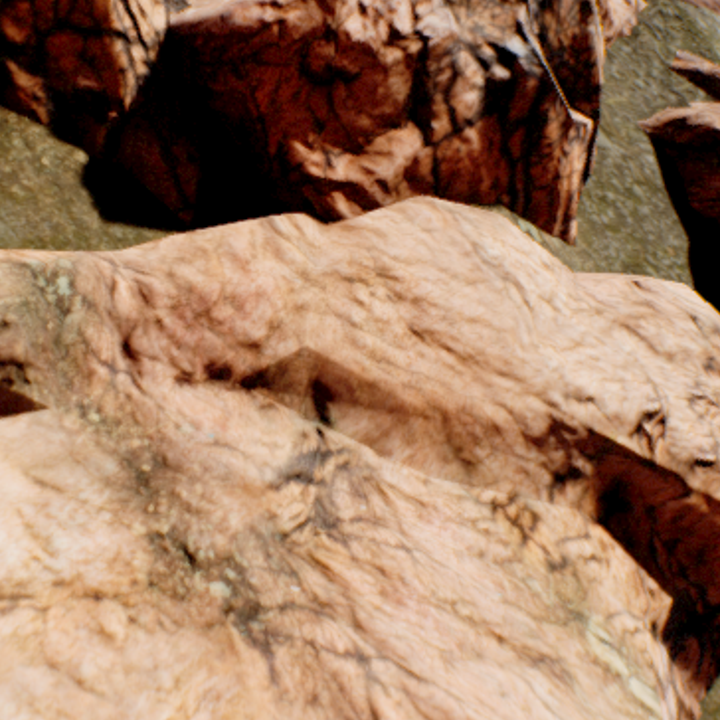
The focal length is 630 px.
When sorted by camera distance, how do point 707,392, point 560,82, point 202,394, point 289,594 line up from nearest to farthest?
point 289,594 → point 202,394 → point 707,392 → point 560,82

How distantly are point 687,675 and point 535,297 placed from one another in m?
8.73

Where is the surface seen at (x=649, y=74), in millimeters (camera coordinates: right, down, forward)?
(14262, -14481, 32788)

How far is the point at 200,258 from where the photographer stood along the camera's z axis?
13185mm

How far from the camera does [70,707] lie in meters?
7.52

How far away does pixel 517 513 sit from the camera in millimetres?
13739

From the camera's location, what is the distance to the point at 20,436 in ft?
32.9

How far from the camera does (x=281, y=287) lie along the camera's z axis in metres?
13.3

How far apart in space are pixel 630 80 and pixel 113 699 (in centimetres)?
3379

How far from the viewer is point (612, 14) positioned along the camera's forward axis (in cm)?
3147

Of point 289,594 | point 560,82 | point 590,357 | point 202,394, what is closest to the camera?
point 289,594

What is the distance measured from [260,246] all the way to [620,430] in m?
8.87

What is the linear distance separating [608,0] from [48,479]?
33.5 meters

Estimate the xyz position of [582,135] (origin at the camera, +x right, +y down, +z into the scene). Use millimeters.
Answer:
(7052, -7372, 21101)

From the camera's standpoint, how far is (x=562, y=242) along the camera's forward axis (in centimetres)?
2258

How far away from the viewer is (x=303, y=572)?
1001 centimetres

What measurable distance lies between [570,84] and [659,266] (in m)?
8.19

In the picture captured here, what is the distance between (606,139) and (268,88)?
18.9 metres

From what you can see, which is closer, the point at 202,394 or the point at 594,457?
the point at 202,394

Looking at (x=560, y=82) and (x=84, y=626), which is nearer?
(x=84, y=626)

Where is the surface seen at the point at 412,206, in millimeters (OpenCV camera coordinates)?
(1266, -4020, 16402)

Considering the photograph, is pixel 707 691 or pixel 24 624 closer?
pixel 24 624

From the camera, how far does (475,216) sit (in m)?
17.1
